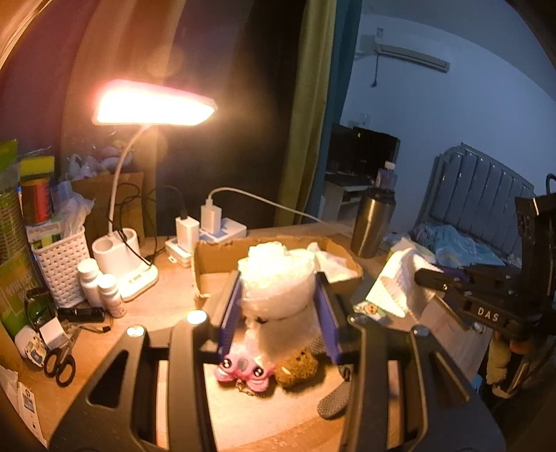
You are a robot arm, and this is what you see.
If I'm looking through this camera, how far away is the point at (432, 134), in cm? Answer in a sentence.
The range from the camera to the point at (432, 134) is 150.6 centimeters.
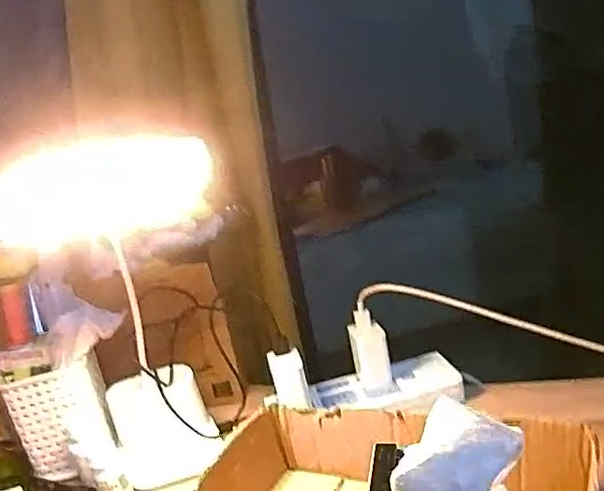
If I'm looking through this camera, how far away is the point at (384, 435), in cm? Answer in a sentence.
The range from the camera to the point at (384, 435) is 41.5 centimeters.
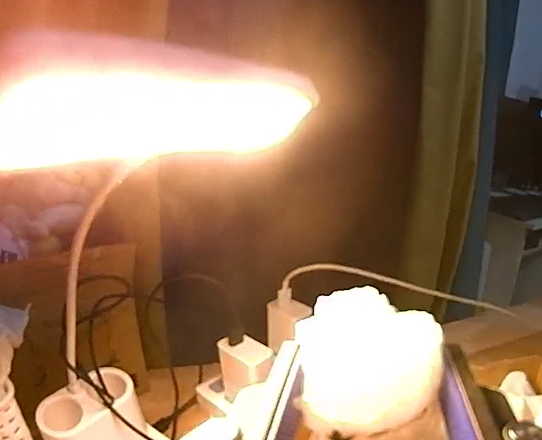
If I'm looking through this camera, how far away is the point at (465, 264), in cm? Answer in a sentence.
The range from the camera to the point at (465, 264) is 103.1 centimeters.
